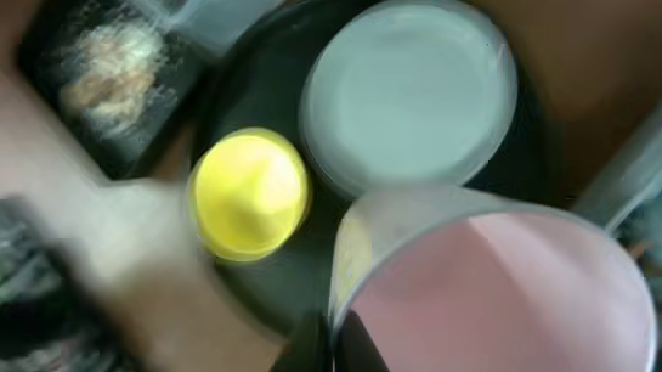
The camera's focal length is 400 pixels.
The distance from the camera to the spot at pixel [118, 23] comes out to 508 mm.
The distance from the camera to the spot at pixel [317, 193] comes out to 403 mm.
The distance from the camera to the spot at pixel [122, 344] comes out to 468 mm.
